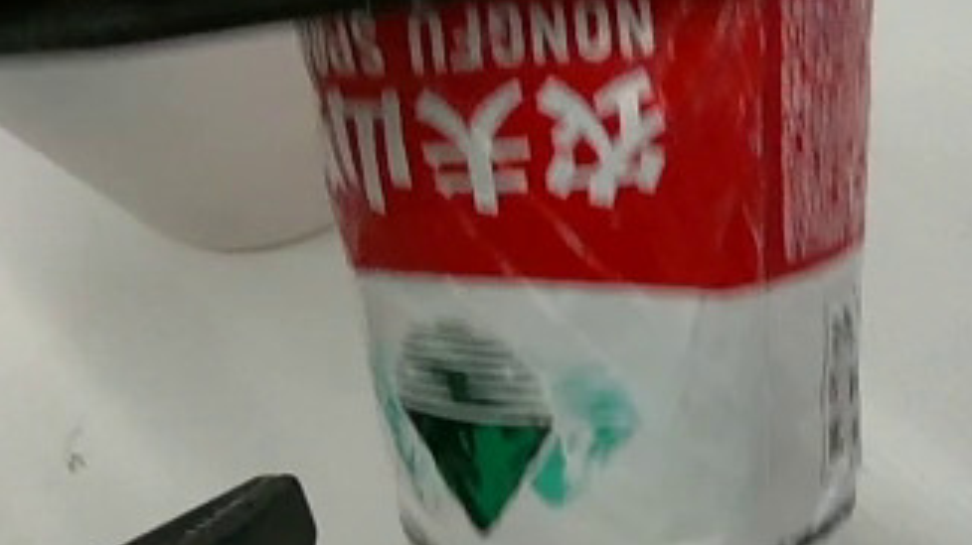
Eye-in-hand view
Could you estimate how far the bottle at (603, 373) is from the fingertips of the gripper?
approx. 21 mm
